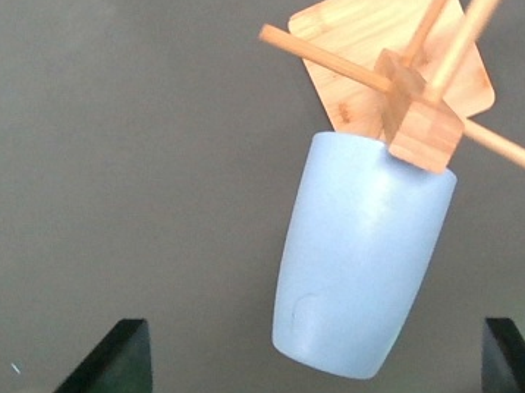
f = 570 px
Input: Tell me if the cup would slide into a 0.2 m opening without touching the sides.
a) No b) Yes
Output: b) Yes
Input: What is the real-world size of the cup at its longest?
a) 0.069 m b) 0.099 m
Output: b) 0.099 m
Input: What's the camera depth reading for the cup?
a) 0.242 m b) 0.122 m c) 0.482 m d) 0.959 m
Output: a) 0.242 m
